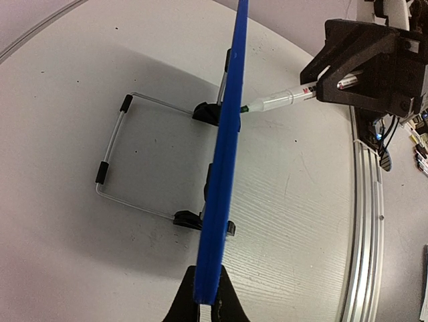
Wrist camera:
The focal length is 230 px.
My fingers reach the whiteboard located at 226,154 once I move 0.005 metres to the right, 0.061 metres up and 0.006 metres back.
